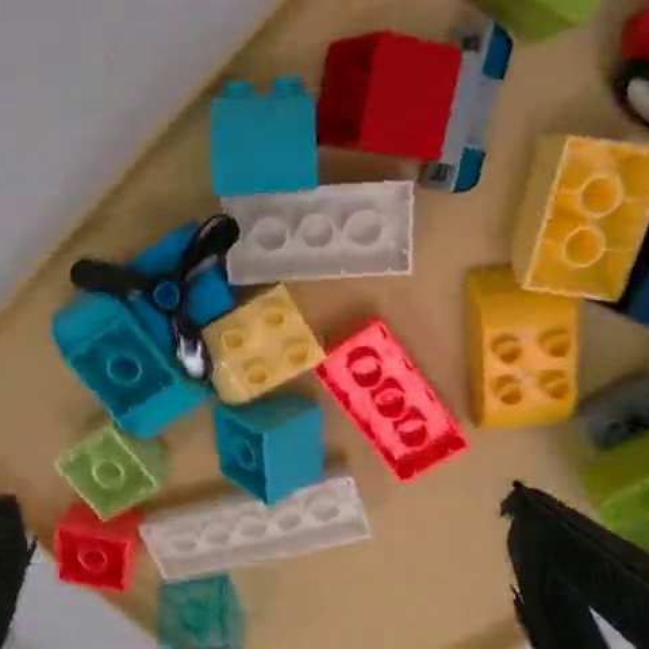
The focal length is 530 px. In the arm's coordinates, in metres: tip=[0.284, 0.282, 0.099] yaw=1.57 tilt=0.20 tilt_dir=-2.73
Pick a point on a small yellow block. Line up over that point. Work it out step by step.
Small yellow block: pixel (261, 345)
Spot straight below the gripper: (289, 348)
Gap right in the image ≈ -0.010 m
Gap up in the image ≈ 0.001 m
Image right, in the arm's axes = (cos(yaw), sin(yaw)) = (cos(1.57), sin(1.57)) = (0.001, 1.000)
Image up, in the arm's axes = (-sin(yaw), cos(yaw)) = (-1.000, 0.001)
Move = gap right × image right + gap up × image up = -0.010 × (0.001, 1.000) + 0.001 × (-1.000, 0.001) = (-0.001, -0.010) m
Goal = tip + move = (0.284, 0.282) + (-0.001, -0.010) = (0.283, 0.272) m
Length of the move = √((-0.001)² + (-0.010)²) = 0.010 m
Lined up before moving (within 0.02 m)? 0.010 < 0.02, so yes
